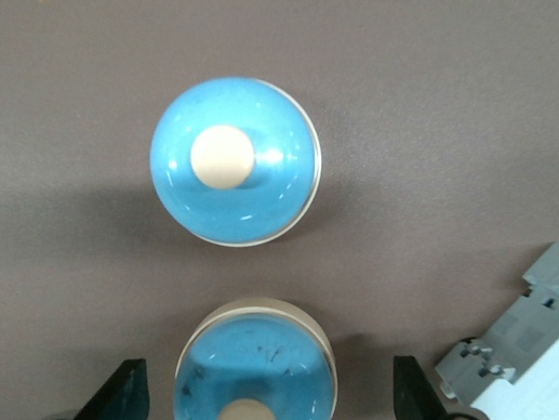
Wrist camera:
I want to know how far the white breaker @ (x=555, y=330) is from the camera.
136mm.
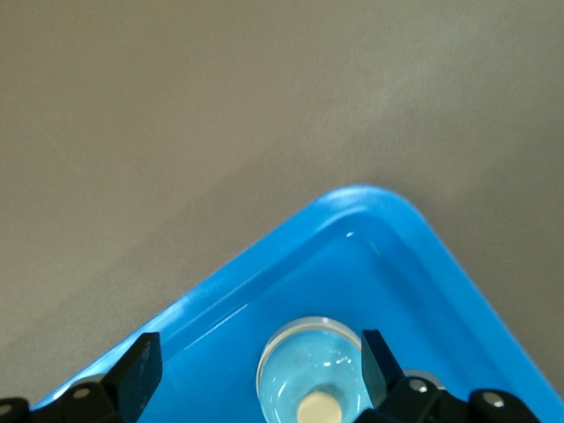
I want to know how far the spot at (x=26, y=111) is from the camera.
214mm.
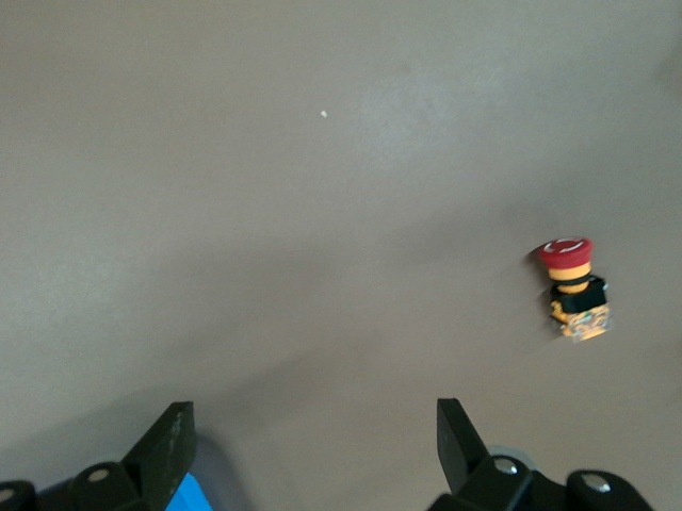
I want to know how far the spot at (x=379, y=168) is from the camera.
321mm.
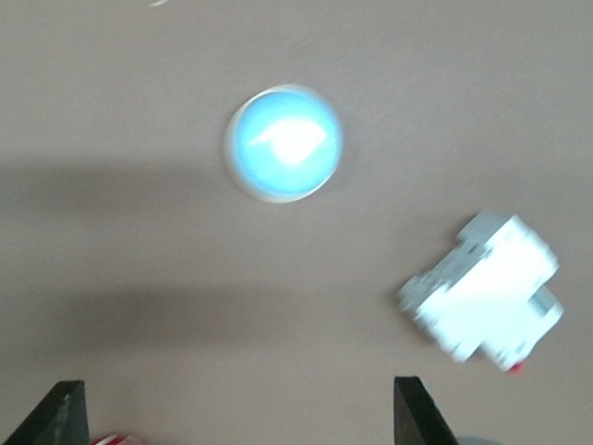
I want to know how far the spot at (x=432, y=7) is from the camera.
307mm.
